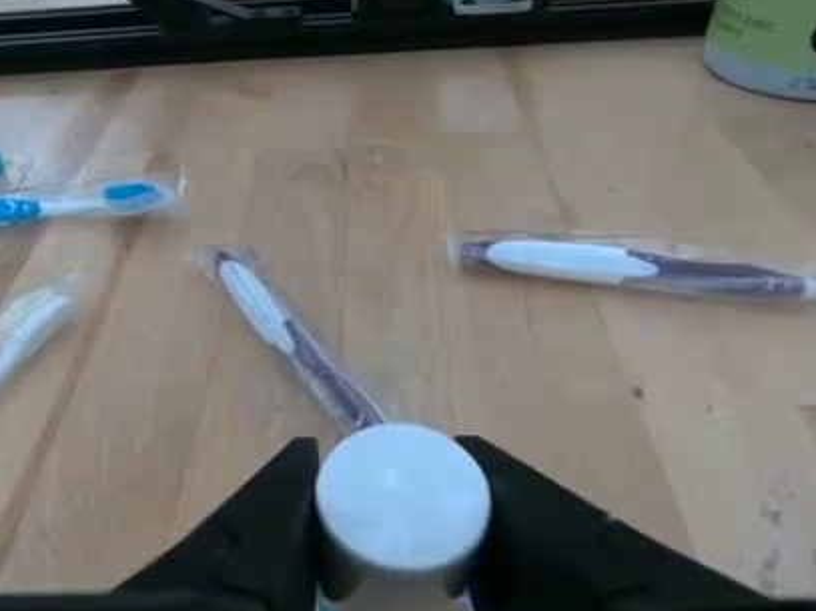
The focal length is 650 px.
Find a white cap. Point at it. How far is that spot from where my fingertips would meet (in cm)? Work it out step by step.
Where the fingertips would meet: pixel (384, 461), depth ≈ 10.9 cm
White cap: pixel (401, 491), depth ≈ 8.3 cm
Forward = object depth − fingertip depth = 8.3 − 10.9 = -2.6 cm
Right of the fingertips ≈ 0.0 cm
Down from the fingertips ≈ -0.1 cm
Total distance = √(forward² + right² + down²) = √((-2.6)² + 0.0² + (-0.1)²) = 2.6 cm
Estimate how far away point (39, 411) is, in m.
0.217
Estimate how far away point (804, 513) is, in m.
0.171
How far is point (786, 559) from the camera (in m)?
0.163
